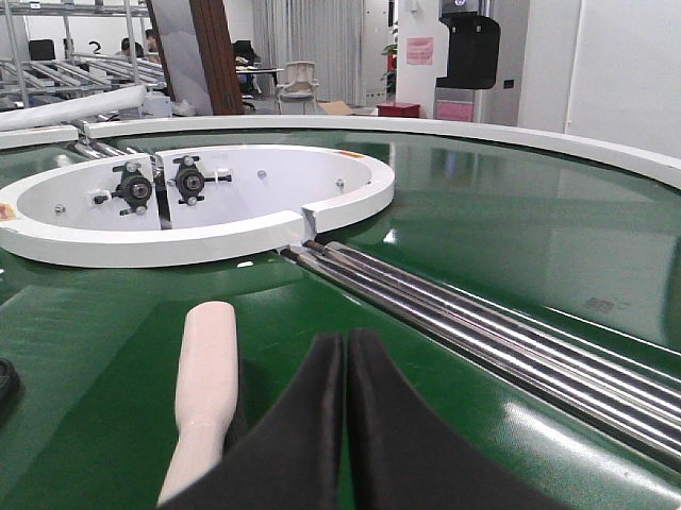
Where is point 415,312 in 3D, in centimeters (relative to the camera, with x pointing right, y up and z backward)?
(7.2, -7.4, -51.9)

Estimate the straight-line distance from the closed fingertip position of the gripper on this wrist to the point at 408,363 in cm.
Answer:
32.9

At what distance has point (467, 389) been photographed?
0.405 meters

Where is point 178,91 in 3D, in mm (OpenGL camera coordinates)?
(-723, 649, -2348)

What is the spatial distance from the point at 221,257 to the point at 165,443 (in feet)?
0.995

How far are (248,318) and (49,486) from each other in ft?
0.731

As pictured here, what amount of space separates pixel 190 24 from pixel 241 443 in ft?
7.122

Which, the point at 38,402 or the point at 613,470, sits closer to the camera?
the point at 613,470

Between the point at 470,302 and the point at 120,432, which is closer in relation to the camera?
the point at 120,432

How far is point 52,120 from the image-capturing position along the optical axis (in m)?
1.809

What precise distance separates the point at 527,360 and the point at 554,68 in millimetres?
3385

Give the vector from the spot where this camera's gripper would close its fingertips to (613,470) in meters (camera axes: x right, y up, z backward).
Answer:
(0.167, -0.113, -0.208)

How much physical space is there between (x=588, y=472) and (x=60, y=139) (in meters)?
1.510

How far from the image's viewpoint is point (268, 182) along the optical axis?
1166 millimetres

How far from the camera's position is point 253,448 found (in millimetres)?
73

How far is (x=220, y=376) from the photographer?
32.4 centimetres

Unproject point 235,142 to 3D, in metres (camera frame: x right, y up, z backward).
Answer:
(-0.298, 0.269, -1.489)

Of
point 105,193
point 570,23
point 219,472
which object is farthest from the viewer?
point 570,23

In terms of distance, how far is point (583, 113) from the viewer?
3314mm

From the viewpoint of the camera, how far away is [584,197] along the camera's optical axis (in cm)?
89.7

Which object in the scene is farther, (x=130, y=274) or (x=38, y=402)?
(x=130, y=274)

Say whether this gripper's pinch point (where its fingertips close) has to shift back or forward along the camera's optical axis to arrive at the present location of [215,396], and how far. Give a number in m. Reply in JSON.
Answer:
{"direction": "forward", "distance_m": 0.182}

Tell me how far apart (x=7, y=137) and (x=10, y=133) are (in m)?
0.036

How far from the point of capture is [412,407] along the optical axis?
0.084 m

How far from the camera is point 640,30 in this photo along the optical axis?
2.971 meters

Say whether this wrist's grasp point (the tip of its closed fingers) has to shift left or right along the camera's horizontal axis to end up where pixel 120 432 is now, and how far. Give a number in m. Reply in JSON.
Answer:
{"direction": "left", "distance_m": 0.151}

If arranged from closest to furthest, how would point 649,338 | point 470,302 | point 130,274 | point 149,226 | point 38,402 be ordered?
point 38,402 < point 649,338 < point 470,302 < point 130,274 < point 149,226
